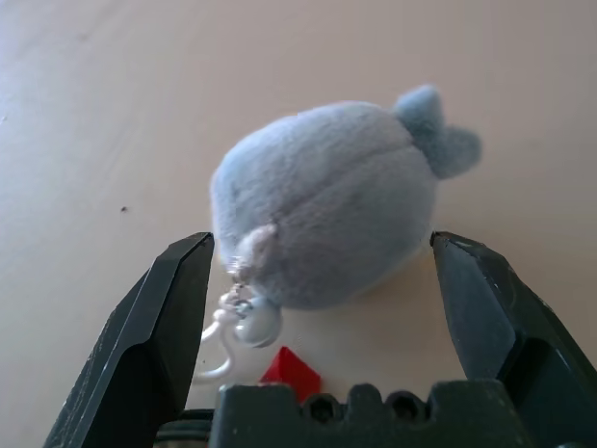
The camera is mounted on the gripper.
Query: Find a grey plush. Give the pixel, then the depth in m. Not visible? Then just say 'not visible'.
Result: [326, 203], 0.114 meters
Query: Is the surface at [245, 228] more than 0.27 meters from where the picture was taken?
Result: nope
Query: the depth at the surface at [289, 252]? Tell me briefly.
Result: Approximately 0.116 meters.
